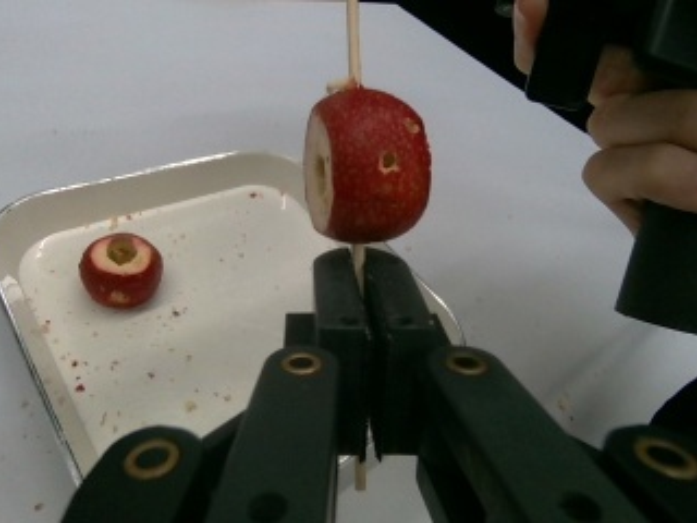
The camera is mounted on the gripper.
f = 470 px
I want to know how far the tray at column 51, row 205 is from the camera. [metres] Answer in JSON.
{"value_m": 0.182}
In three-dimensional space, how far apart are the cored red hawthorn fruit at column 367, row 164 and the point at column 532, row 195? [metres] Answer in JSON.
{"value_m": 0.297}
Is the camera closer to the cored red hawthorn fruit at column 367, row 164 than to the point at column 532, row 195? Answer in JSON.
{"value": true}
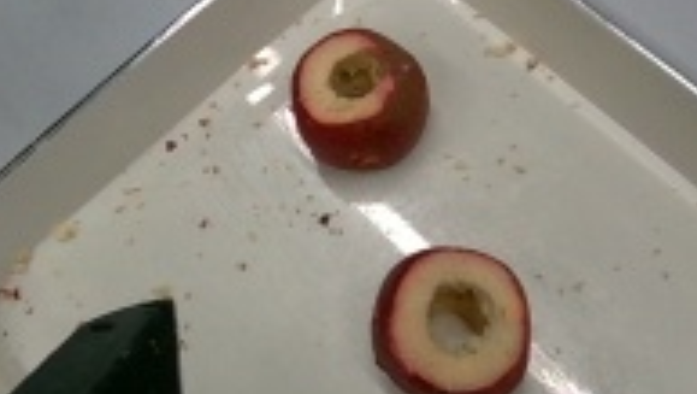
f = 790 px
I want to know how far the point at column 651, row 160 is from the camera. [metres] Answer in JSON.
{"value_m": 0.163}
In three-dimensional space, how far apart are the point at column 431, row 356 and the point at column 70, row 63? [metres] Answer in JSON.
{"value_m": 0.128}
